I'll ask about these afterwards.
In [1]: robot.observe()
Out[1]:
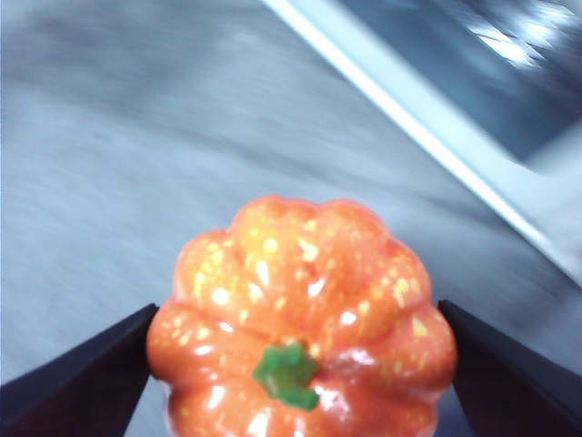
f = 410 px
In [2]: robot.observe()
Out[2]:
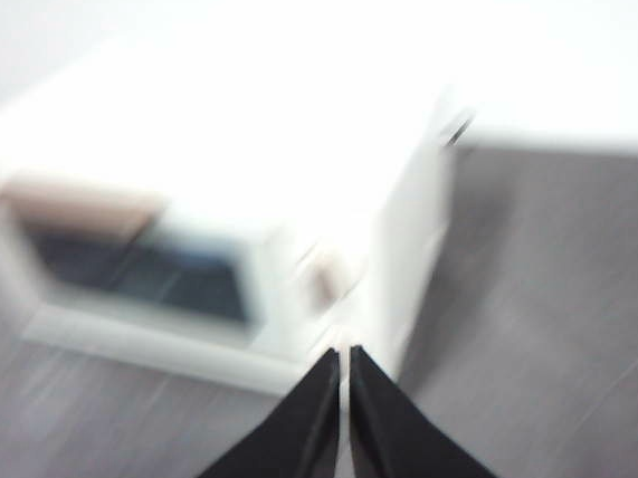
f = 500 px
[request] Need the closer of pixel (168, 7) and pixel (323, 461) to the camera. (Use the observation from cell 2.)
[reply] Pixel (323, 461)
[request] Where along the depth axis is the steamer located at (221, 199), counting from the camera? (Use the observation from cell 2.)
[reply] Approx. 30.8 centimeters
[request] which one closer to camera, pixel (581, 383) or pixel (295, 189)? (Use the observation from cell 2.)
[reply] Pixel (295, 189)
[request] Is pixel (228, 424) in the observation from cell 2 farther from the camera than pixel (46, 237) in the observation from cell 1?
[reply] Yes
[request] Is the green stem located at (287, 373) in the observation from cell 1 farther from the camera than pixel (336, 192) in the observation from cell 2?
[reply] No
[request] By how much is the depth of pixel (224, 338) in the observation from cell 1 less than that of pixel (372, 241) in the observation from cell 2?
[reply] 18.7 centimeters
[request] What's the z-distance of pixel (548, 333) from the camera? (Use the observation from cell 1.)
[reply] Approx. 27.2 centimeters
